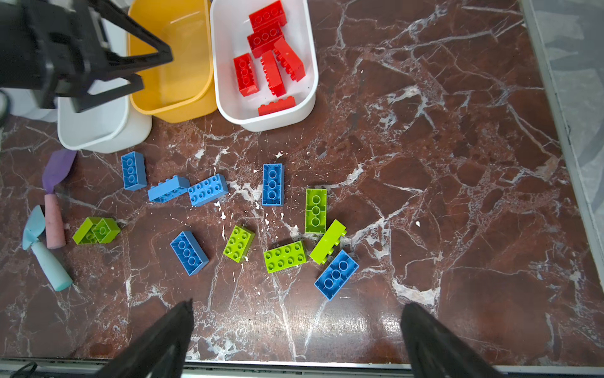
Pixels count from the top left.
In a Cartesian frame with y pointing up over the image, would subtracting the y of the small green lego at [242, 237] from the y of the red lego at [288, 58] give a positive or negative number?
positive
Sweeping upward from the bottom border of the picture, would the small green lego at [242, 237] be reached after the red lego at [288, 58]?
no
